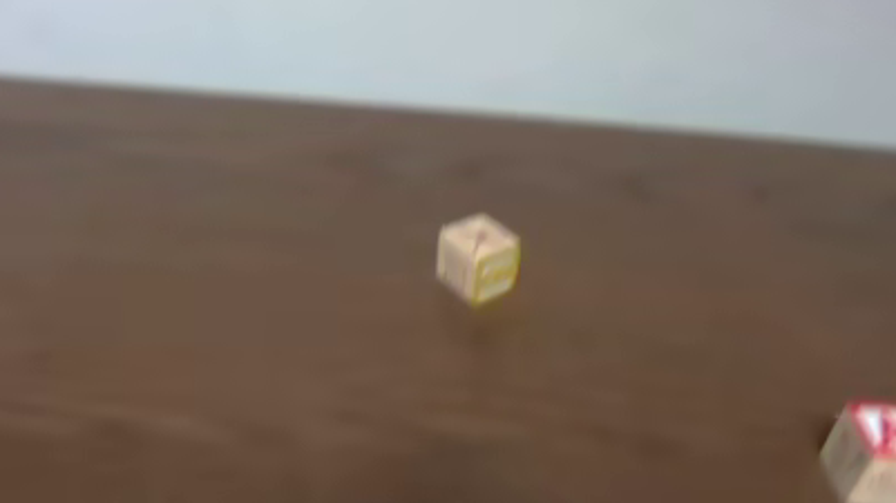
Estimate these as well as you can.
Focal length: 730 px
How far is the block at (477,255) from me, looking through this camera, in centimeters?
35.5 cm
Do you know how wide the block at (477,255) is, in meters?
0.040 m
